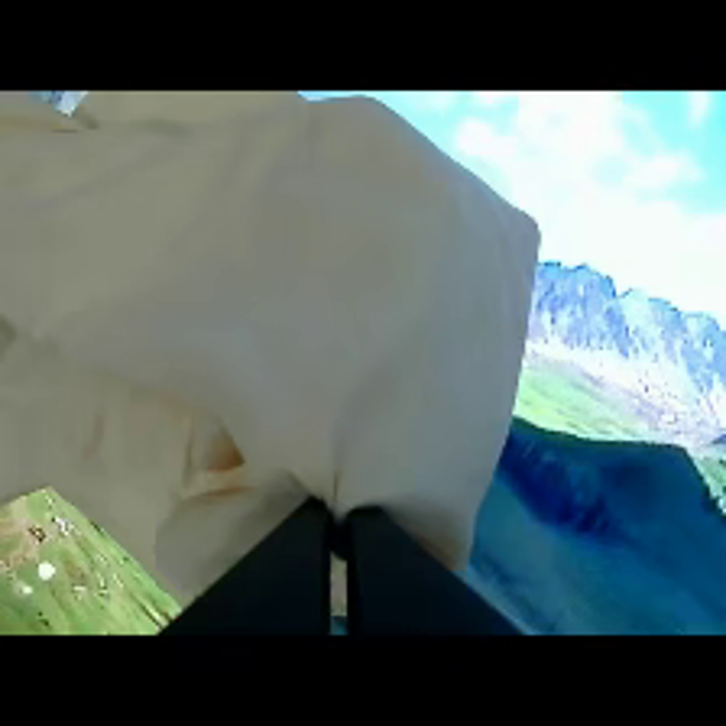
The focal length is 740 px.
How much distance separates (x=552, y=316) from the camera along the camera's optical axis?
0.367 m

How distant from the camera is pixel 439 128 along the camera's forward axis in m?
0.395

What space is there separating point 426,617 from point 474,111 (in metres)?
0.342

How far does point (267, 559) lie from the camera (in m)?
0.126

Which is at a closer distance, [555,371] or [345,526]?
[345,526]

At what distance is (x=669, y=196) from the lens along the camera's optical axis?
1.144 feet

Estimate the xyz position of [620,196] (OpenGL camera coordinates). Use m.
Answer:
(0.146, 0.100, -0.357)

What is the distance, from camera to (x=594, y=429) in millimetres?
355

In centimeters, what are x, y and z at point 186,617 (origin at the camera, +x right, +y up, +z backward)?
(-1.9, -3.0, -10.5)

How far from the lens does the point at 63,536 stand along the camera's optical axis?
1.523 ft

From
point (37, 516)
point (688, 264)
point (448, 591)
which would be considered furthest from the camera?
point (37, 516)

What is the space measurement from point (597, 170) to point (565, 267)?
0.049 m

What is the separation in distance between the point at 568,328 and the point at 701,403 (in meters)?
0.068

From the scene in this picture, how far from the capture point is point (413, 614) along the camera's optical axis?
0.107 metres

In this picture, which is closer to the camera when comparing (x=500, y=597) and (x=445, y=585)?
(x=445, y=585)

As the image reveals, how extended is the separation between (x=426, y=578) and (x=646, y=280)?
28.3cm

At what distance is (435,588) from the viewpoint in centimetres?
11.5

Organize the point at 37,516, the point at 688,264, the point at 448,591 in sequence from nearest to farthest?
the point at 448,591
the point at 688,264
the point at 37,516

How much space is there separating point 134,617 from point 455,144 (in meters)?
0.325

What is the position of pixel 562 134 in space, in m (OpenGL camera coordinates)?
(0.122, 0.134, -0.370)

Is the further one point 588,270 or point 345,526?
point 588,270

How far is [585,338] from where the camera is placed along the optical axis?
0.360m
